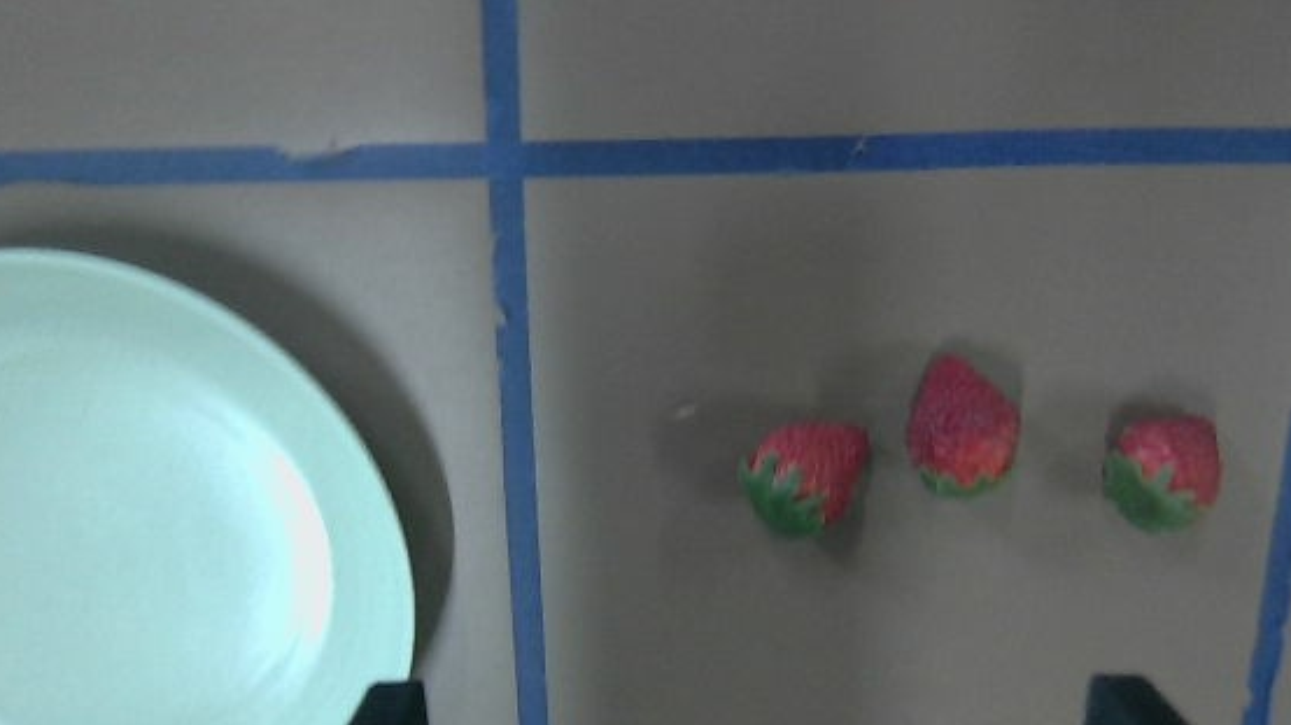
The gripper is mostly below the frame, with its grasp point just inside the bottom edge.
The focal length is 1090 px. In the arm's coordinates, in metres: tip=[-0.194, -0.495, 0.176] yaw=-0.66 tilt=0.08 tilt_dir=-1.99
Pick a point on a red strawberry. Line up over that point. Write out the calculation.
Red strawberry: pixel (800, 479)
Spot straight below the gripper: (714, 407)
Gap right in the picture ~ 0.023 m
Gap up in the picture ~ -0.013 m
Picture right, in the arm's axes = (cos(yaw), sin(yaw)) = (cos(-0.66), sin(-0.66)) = (0.790, -0.613)
Picture up, in the arm's axes = (-sin(yaw), cos(yaw)) = (0.613, 0.790)
Move = gap right * picture right + gap up * picture up = 0.023 * (0.790, -0.613) + (-0.013) * (0.613, 0.790) = (0.010, -0.024) m
New position = tip + move = (-0.194, -0.495) + (0.010, -0.024) = (-0.184, -0.519) m
Distance to move = sqrt(0.010**2 + (-0.024)**2) = 0.026 m
Lined up before the move (within 0.02 m)? 0.026 >= 0.02, so no
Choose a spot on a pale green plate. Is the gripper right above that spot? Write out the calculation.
Pale green plate: pixel (161, 590)
Spot straight below the gripper: (714, 407)
Gap right in the picture ~ -0.170 m
Gap up in the picture ~ -0.051 m
Picture right, in the arm's axes = (cos(yaw), sin(yaw)) = (cos(-0.66), sin(-0.66)) = (0.790, -0.613)
Picture up, in the arm's axes = (-sin(yaw), cos(yaw)) = (0.613, 0.790)
Move = gap right * picture right + gap up * picture up = -0.170 * (0.790, -0.613) + (-0.051) * (0.613, 0.790) = (-0.166, 0.064) m
New position = tip + move = (-0.194, -0.495) + (-0.166, 0.064) = (-0.360, -0.431) m
Distance to move = sqrt((-0.166)**2 + 0.064**2) = 0.178 m
Lined up (within 0.02 m)? 0.178 >= 0.02, so no
